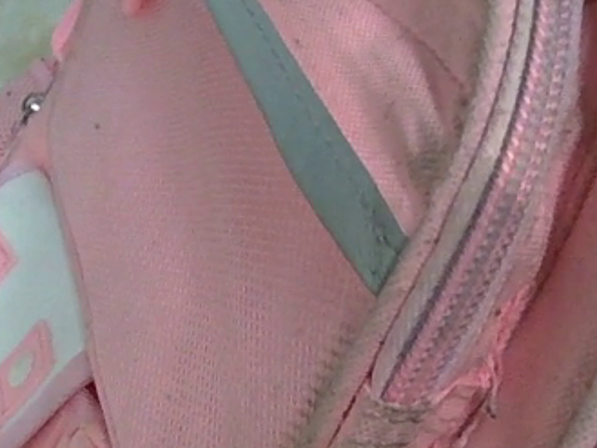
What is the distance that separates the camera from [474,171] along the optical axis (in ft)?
0.284

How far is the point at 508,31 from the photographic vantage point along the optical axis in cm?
8.8

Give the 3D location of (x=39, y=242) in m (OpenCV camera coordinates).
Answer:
(-0.094, 0.007, 0.270)

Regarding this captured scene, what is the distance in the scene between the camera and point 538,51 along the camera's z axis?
88 mm

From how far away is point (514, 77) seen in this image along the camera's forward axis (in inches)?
3.43

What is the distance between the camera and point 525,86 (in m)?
0.087

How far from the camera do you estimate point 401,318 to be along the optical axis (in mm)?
90

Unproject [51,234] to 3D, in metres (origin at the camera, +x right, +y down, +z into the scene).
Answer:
(-0.089, 0.004, 0.267)

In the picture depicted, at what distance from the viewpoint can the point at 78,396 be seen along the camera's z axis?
0.224 meters

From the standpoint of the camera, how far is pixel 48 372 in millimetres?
234

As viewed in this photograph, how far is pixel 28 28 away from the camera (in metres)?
0.475
